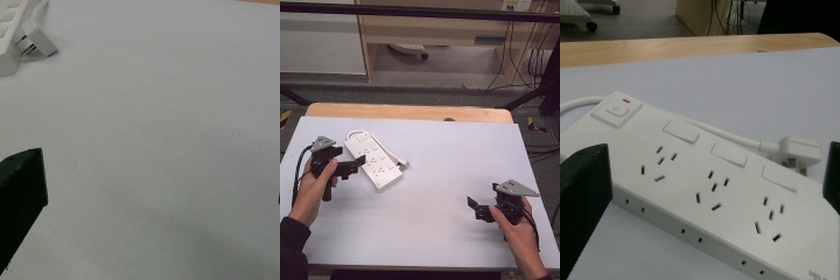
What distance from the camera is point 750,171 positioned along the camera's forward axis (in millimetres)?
203

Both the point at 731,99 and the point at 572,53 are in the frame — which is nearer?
the point at 731,99

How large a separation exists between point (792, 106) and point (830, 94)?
3.31 inches

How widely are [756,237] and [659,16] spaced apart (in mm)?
2143

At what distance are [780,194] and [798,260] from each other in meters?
0.048

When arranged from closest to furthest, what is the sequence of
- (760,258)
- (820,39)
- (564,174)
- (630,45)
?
(564,174) < (760,258) < (630,45) < (820,39)

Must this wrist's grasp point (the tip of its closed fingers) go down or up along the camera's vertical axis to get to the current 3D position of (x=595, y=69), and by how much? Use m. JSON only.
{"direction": "up", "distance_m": 0.090}

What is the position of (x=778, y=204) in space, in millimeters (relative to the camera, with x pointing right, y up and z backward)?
(57, -48, -187)

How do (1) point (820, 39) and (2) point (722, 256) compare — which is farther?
(1) point (820, 39)

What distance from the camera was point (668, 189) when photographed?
6.88 inches

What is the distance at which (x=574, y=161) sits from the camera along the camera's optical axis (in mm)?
80

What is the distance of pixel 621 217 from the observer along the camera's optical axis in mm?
179

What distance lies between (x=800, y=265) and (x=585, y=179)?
145 mm

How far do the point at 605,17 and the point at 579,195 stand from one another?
2.048 meters

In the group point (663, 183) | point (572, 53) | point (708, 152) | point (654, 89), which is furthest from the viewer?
point (572, 53)

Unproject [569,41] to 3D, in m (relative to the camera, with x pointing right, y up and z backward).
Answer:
(-0.788, 0.596, -1.495)

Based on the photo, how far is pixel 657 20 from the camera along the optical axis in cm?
195.0

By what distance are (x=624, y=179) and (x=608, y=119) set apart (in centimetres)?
5.7

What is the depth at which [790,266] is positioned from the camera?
6.20 inches

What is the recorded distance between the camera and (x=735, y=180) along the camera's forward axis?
0.193m

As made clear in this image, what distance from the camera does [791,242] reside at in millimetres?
169

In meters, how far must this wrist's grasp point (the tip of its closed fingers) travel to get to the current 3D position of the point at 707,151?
0.093

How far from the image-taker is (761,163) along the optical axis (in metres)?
0.211

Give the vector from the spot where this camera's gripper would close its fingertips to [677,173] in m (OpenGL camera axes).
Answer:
(-0.022, -0.017, -0.072)

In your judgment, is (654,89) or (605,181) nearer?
(605,181)

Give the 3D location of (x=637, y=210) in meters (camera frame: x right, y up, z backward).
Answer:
(-0.044, -0.050, -0.177)

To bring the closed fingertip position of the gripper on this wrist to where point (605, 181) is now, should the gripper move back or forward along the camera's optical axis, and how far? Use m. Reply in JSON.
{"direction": "back", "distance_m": 0.022}
